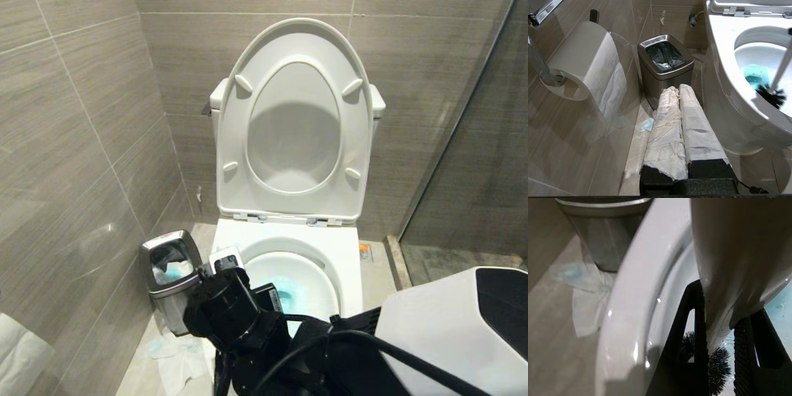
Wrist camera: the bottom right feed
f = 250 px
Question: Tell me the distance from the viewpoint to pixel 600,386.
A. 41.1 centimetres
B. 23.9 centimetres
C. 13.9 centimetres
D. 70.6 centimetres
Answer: B

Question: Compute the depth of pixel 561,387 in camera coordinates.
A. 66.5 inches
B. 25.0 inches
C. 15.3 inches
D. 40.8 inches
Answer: B

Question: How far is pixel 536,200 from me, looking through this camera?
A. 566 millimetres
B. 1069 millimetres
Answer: A

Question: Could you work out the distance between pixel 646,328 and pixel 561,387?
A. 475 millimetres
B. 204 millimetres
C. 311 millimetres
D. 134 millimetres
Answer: A

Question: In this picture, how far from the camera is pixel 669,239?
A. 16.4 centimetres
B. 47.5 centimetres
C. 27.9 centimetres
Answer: C

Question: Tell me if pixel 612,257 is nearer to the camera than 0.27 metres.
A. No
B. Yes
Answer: A

